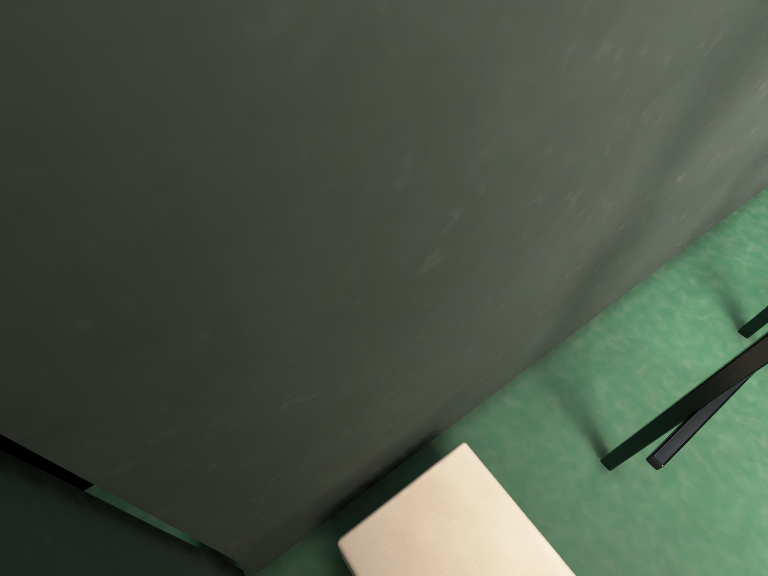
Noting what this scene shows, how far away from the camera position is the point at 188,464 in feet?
1.986

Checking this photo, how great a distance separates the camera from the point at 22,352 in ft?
1.115

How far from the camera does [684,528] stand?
132.3 centimetres

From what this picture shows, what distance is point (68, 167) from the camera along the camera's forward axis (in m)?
0.274

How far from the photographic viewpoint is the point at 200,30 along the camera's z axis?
0.267 meters

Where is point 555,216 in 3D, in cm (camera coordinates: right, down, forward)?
(29.7, -12.4, 80.4)

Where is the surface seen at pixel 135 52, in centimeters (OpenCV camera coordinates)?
(-13.6, -12.9, 25.5)

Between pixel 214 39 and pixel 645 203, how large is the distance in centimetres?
109.7

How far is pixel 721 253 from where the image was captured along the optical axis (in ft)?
6.421

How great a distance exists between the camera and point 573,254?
1.024 m

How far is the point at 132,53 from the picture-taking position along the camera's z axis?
254mm

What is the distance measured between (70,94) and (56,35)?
0.030 metres

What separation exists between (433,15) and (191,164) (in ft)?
0.709

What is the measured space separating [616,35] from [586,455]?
1.267 metres

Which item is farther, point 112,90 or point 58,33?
point 112,90

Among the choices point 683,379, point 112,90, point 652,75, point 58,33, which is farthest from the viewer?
point 683,379

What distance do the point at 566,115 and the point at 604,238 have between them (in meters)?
0.584

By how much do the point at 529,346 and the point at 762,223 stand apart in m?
1.496

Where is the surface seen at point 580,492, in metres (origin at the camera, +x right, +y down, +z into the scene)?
(0.582, 0.606, 1.375)

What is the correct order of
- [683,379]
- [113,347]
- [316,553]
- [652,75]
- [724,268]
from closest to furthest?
1. [113,347]
2. [652,75]
3. [316,553]
4. [683,379]
5. [724,268]

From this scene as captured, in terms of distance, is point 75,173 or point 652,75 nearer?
point 75,173

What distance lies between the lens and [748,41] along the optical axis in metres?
0.800

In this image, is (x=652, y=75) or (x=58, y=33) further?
(x=652, y=75)
